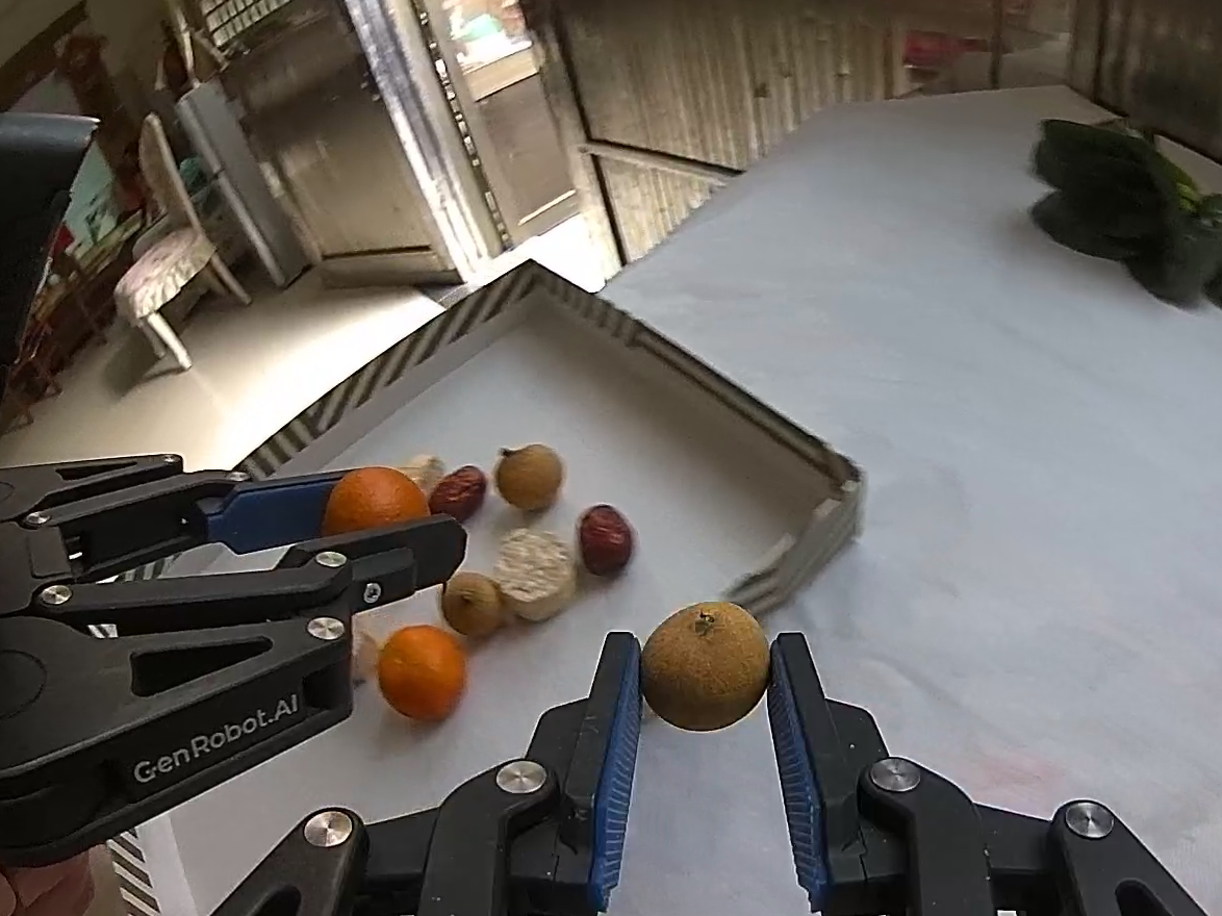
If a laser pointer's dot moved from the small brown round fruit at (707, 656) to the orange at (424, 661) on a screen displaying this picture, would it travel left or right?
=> left
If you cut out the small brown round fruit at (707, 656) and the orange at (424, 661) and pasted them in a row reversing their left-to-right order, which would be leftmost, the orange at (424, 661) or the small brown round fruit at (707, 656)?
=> the small brown round fruit
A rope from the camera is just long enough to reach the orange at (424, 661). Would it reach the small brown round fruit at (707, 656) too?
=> yes
